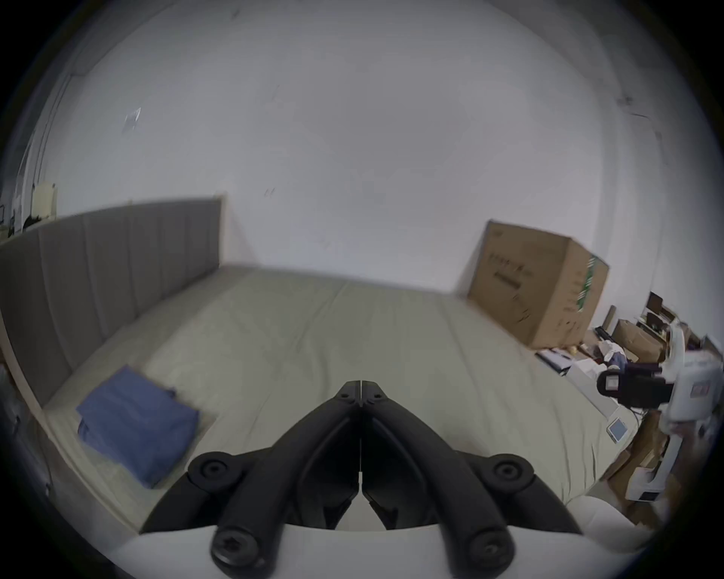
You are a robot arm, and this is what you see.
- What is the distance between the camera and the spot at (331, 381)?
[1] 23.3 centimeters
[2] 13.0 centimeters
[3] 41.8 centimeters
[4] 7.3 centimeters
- 3
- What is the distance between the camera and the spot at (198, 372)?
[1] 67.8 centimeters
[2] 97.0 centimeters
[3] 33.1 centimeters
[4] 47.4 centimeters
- 3
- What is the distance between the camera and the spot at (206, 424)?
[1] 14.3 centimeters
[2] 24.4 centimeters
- 2
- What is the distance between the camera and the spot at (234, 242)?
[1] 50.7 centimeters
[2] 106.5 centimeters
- 2
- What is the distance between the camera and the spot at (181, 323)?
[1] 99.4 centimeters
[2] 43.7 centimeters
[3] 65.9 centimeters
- 2
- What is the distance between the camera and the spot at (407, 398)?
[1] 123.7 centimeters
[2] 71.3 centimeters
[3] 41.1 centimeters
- 3
